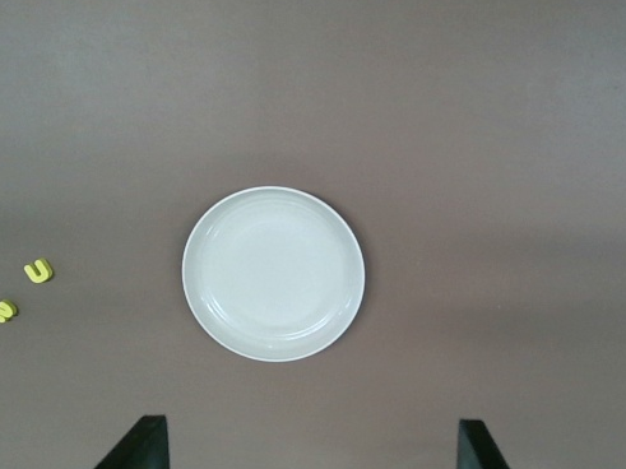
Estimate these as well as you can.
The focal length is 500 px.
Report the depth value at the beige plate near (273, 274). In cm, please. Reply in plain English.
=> The z-distance from the camera to the beige plate near (273, 274) is 56.4 cm.
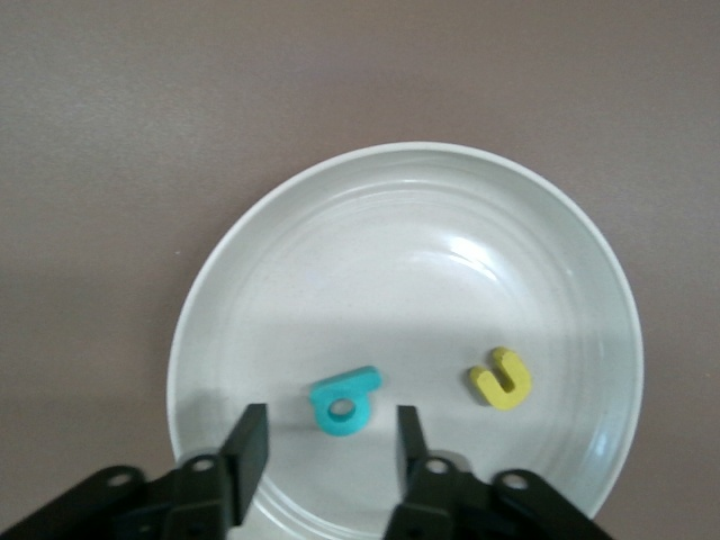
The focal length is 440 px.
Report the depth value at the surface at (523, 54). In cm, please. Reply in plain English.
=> The z-distance from the camera to the surface at (523, 54) is 19.7 cm.
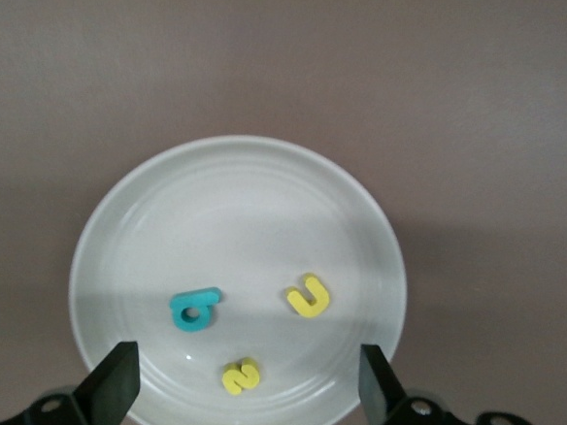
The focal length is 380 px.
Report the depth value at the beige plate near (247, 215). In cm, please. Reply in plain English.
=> The z-distance from the camera to the beige plate near (247, 215) is 23.3 cm.
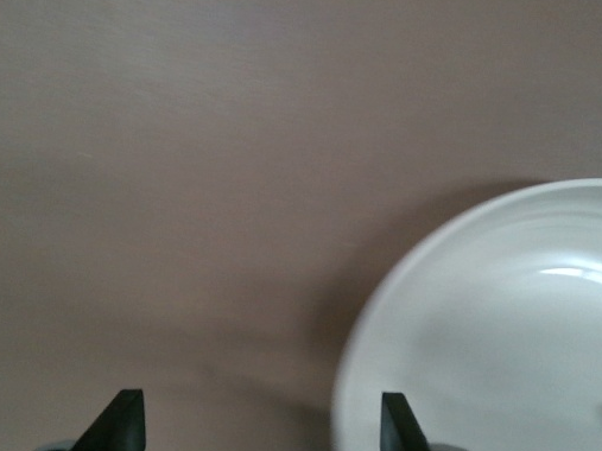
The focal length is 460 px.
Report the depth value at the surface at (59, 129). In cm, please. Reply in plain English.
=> The z-distance from the camera to the surface at (59, 129) is 20.7 cm.
